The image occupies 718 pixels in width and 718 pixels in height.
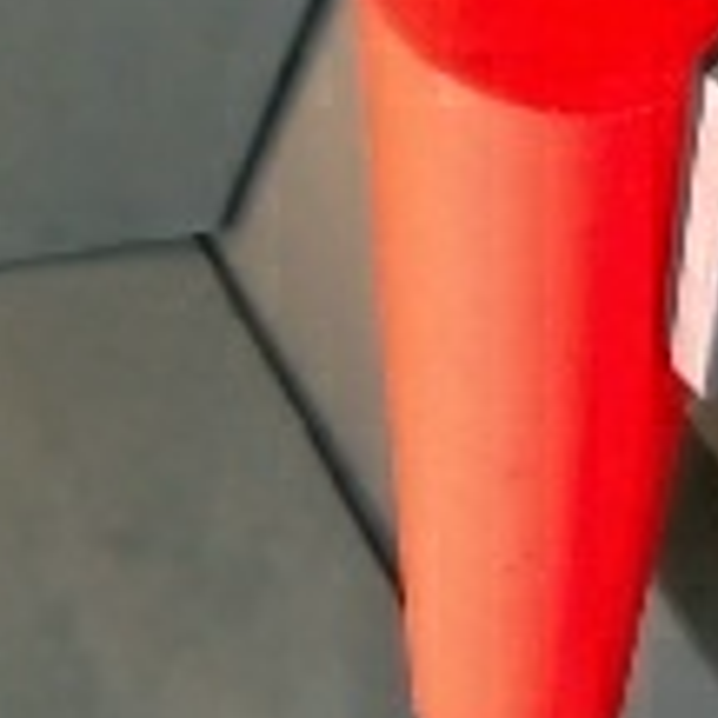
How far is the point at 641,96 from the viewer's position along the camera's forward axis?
0.106m

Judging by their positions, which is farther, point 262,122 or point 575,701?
point 262,122

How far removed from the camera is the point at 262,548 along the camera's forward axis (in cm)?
48.6

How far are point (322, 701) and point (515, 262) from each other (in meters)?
0.360

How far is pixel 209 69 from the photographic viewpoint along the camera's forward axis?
1.617 ft

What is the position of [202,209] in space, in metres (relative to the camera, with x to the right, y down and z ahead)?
(-0.074, -0.055, 0.528)

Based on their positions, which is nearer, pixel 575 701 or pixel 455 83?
pixel 455 83

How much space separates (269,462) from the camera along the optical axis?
500 millimetres

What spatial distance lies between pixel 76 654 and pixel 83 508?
2.04 inches

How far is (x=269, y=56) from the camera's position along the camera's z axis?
1.594 feet

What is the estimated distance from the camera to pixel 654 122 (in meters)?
0.107

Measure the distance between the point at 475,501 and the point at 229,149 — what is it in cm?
37.5

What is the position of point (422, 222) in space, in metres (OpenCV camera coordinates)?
(0.008, -0.012, 0.127)

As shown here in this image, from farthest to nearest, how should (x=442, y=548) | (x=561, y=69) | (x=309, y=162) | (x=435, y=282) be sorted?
(x=309, y=162), (x=442, y=548), (x=435, y=282), (x=561, y=69)

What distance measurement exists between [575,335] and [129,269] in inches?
17.47

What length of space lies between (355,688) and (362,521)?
0.198ft

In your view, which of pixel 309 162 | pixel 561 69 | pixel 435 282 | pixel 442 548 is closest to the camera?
pixel 561 69

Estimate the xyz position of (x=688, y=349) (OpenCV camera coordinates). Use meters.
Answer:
(0.041, -0.001, 0.124)

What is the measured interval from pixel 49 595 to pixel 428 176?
0.414 m

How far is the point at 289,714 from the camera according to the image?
0.460 metres

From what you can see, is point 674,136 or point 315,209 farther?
point 315,209

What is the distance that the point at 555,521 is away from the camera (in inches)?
5.96

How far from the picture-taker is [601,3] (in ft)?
0.372
